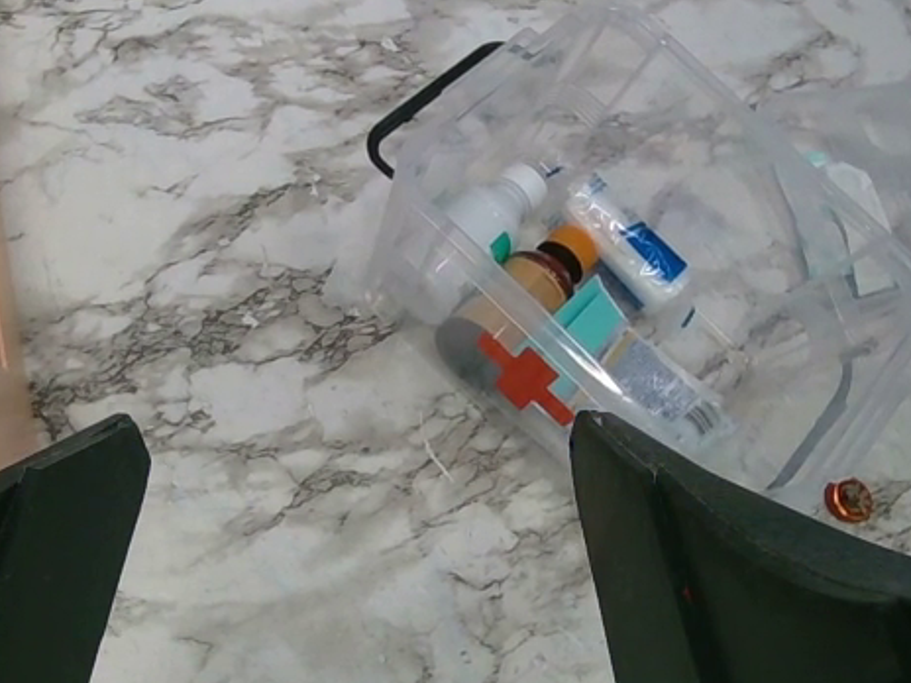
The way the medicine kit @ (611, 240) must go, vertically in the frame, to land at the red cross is down.
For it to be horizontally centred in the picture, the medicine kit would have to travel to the left.
